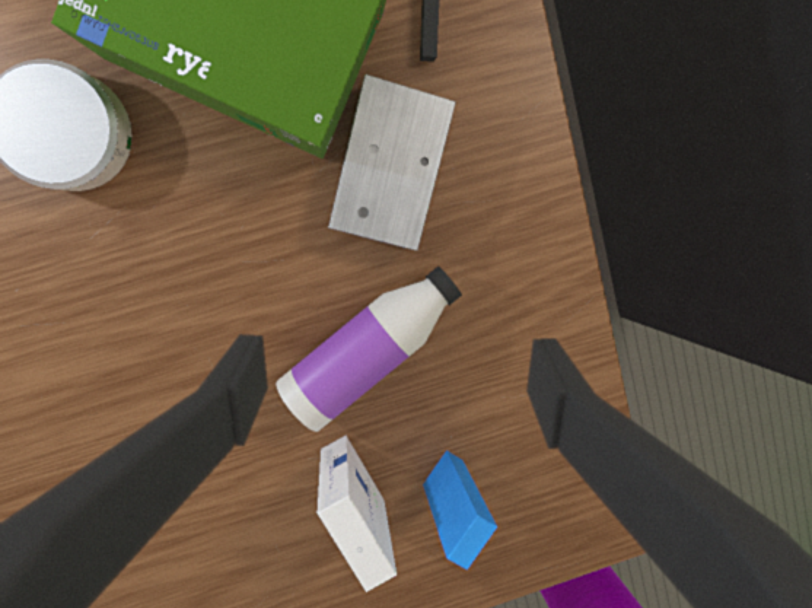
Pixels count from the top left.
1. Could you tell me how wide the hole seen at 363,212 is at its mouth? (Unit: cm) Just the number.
0.8
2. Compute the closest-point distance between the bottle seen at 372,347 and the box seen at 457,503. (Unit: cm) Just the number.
9.5
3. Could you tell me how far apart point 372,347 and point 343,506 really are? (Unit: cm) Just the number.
11.1
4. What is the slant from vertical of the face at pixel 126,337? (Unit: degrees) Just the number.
90
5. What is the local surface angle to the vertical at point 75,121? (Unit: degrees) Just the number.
90
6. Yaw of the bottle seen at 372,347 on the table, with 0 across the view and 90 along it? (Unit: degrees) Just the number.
39
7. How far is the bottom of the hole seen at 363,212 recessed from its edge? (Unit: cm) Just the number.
0.7
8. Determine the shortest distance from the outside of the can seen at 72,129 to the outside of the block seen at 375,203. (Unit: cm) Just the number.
15.4
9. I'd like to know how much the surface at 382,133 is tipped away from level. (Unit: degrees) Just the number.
0
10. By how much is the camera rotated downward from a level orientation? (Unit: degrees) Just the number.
78
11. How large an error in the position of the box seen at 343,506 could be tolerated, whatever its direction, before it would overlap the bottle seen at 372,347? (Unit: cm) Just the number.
2.5
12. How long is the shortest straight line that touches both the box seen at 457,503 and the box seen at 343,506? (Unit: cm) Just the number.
3.6
